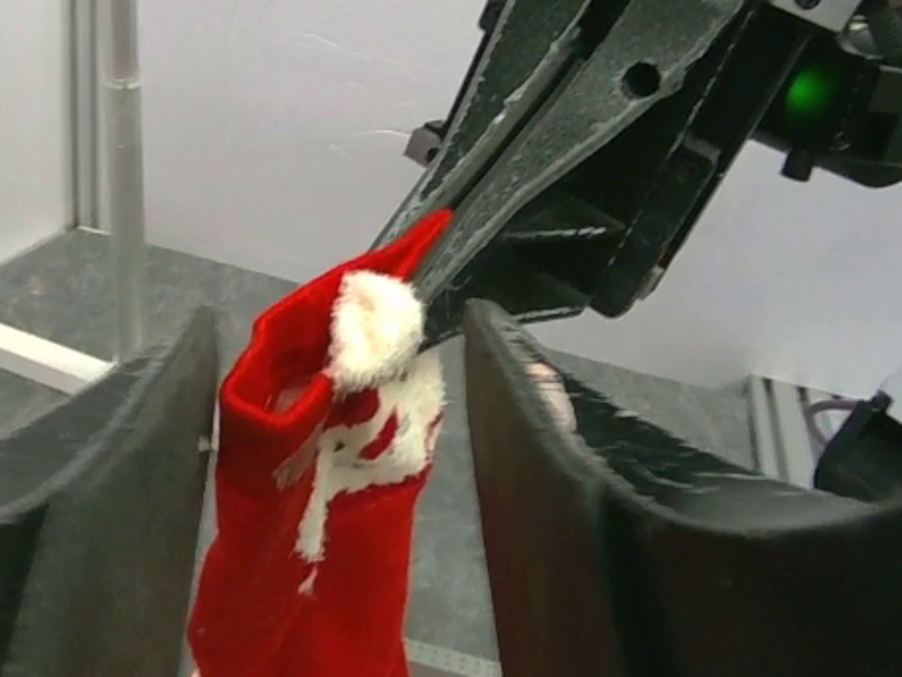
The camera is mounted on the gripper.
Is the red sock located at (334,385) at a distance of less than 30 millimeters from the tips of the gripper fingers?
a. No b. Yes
b. Yes

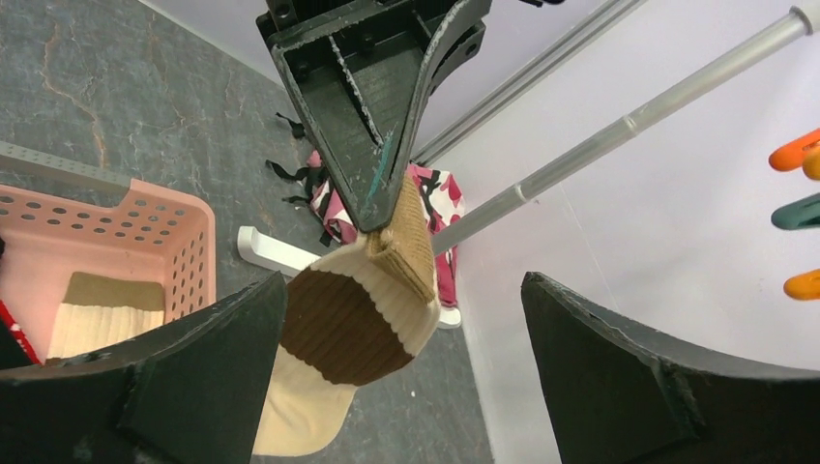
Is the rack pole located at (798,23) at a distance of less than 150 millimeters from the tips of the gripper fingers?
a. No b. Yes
a. No

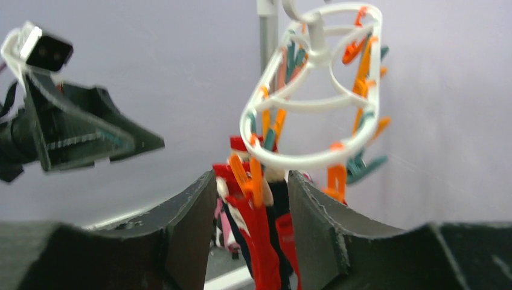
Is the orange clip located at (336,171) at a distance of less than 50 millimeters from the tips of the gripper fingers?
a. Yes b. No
b. No

